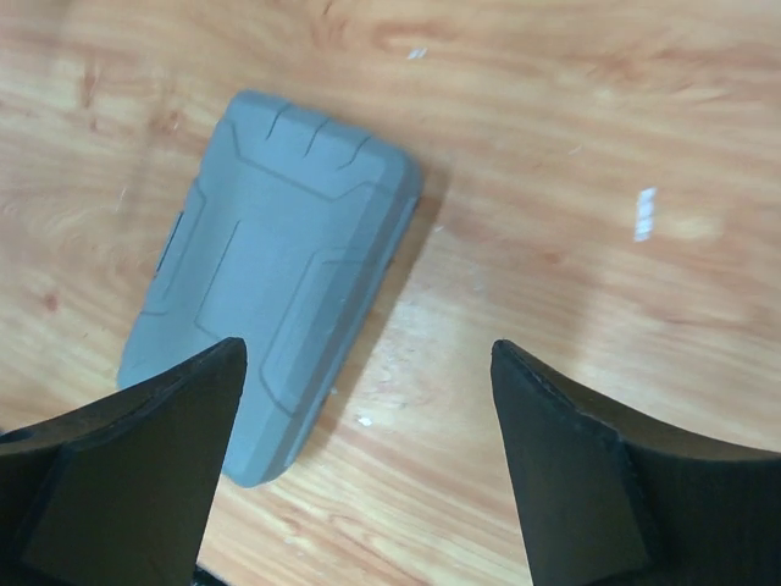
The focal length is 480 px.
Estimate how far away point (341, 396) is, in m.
0.285
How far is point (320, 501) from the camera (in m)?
0.286
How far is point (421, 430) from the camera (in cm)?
26.8
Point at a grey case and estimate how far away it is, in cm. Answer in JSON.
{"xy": [291, 225], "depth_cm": 24.8}
